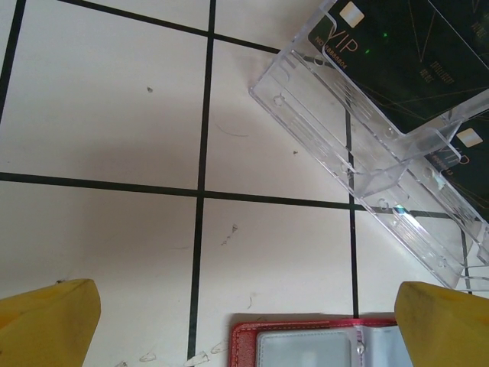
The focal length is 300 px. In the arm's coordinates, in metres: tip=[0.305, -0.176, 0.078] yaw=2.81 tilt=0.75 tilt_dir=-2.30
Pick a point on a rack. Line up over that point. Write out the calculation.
Rack: at (359, 145)
Where the gripper would land: (199, 278)
Offset right in the image ≈ 0.107 m
Offset up in the image ≈ 0.085 m
Image right, in the arm's axes = (cos(yaw), sin(yaw)) = (cos(2.81), sin(2.81)) = (-0.946, 0.326)
Image up, in the arm's axes = (-sin(yaw), cos(yaw)) = (-0.326, -0.946)
Move = offset right * image right + offset up * image up = 0.107 * (-0.946, 0.326) + 0.085 * (-0.326, -0.946) = (-0.129, -0.046) m
New position = tip + move = (0.305, -0.176) + (-0.129, -0.046) = (0.176, -0.222) m
Distance to move = sqrt((-0.129)^2 + (-0.046)^2) = 0.137 m
Lined up to begin with (within 0.02 m)? 0.137 >= 0.02, so no
